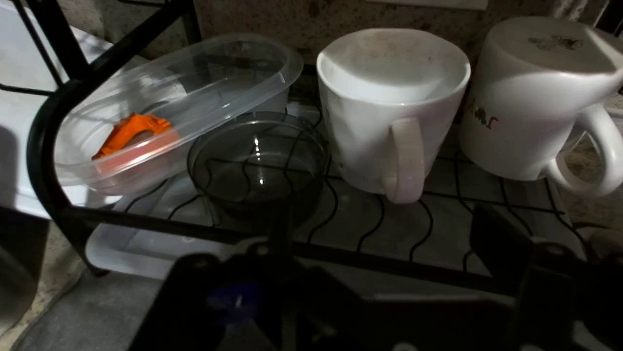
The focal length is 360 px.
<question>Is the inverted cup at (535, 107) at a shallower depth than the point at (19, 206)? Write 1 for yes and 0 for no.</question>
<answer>1</answer>
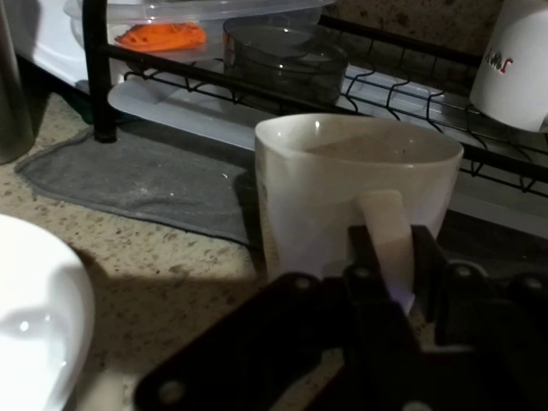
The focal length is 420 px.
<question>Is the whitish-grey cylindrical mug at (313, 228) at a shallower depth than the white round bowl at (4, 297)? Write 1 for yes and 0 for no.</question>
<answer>1</answer>
